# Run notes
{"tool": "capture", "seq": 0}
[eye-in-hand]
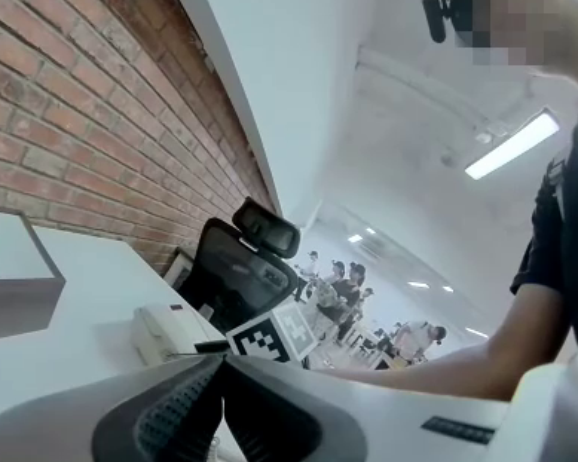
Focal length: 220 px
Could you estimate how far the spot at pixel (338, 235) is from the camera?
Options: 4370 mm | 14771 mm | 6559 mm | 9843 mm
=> 4370 mm
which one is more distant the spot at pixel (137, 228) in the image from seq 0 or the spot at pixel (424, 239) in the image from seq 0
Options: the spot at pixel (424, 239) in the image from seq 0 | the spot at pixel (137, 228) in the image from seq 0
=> the spot at pixel (424, 239) in the image from seq 0
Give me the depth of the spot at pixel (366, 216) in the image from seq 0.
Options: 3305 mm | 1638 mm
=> 3305 mm
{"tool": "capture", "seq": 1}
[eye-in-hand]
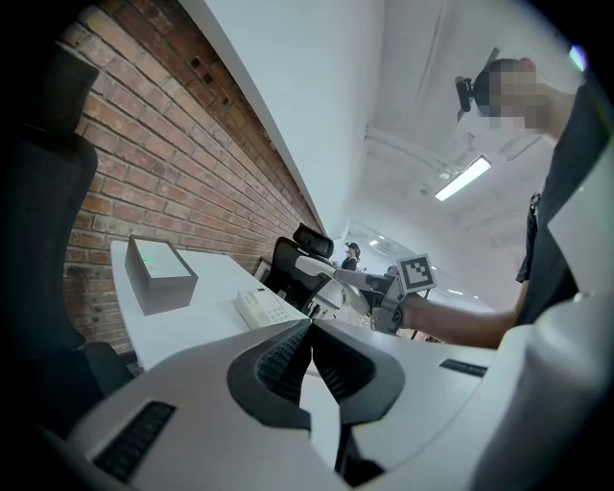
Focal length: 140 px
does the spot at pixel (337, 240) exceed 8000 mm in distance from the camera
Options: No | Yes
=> No
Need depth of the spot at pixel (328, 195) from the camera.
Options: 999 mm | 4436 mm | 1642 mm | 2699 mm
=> 1642 mm
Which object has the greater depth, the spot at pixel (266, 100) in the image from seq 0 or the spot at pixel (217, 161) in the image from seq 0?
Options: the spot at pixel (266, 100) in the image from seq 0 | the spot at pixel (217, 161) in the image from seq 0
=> the spot at pixel (217, 161) in the image from seq 0
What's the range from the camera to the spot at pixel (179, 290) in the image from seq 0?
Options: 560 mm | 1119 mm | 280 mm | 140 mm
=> 1119 mm
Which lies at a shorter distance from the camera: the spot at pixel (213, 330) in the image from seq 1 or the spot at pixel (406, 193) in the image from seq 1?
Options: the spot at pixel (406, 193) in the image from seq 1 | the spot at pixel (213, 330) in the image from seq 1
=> the spot at pixel (213, 330) in the image from seq 1
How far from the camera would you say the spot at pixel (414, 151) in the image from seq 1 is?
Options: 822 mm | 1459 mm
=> 1459 mm
